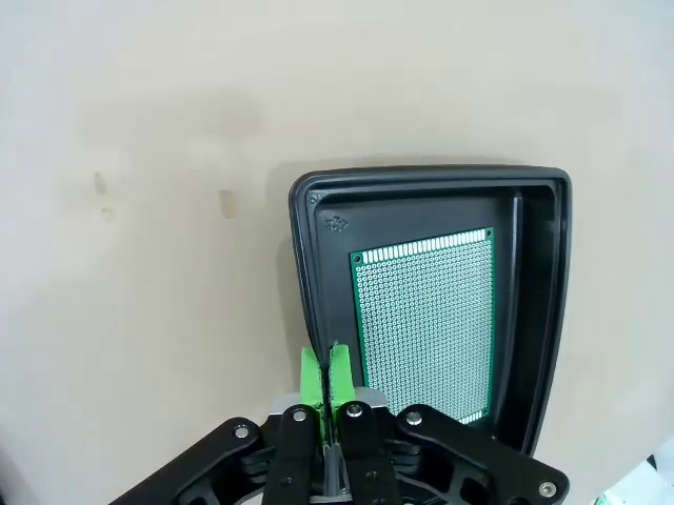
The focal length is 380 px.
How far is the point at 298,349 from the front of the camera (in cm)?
17.7

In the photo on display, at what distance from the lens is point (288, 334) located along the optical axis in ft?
0.568

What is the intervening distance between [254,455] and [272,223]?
9.6 cm

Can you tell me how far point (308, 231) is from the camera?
12.6 cm

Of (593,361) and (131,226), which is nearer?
(131,226)

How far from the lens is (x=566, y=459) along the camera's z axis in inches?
10.41

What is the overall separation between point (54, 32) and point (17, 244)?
100 millimetres

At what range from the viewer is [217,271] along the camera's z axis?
0.159 meters

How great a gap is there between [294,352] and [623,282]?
0.801ft

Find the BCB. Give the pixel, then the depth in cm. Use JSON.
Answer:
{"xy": [425, 322], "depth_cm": 16.9}

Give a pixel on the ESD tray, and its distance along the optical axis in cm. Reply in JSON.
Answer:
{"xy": [432, 178], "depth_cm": 13.6}

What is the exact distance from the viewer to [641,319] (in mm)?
247

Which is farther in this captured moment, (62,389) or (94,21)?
(62,389)

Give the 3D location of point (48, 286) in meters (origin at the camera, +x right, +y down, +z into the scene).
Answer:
(-0.133, 0.014, 0.141)

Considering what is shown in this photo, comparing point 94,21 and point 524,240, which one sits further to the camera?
point 524,240

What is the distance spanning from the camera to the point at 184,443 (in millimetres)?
174

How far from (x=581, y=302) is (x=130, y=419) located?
28.2cm

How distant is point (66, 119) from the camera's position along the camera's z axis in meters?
0.128

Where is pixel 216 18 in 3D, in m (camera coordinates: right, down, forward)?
(-0.051, -0.102, 0.135)
